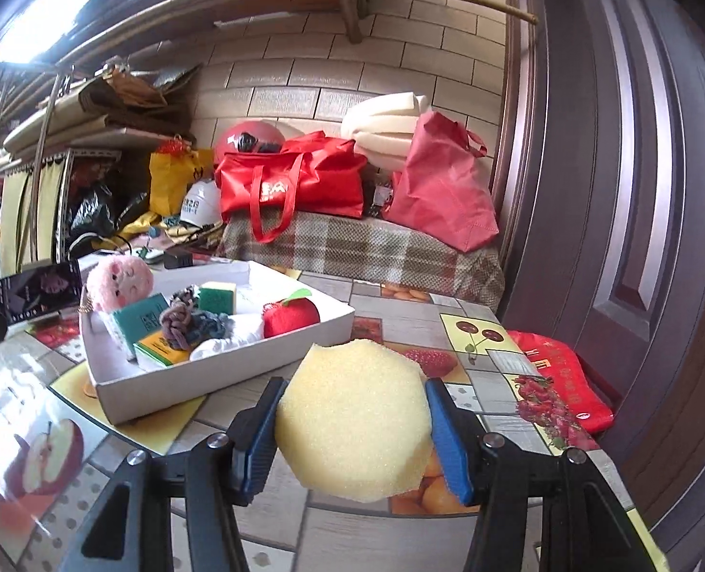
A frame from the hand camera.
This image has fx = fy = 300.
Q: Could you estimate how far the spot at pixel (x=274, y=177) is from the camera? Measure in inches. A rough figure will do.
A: Looks like 28 inches.
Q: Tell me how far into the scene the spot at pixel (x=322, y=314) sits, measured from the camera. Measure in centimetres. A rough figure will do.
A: 39 centimetres or so.
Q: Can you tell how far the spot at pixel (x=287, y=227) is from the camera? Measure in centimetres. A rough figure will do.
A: Maybe 67 centimetres.
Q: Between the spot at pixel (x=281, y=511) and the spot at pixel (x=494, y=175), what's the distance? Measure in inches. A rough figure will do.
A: Roughly 39 inches in a straight line.
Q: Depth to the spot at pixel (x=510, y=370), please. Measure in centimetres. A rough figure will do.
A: Depth: 36 centimetres.
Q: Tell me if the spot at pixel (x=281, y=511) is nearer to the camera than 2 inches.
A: No
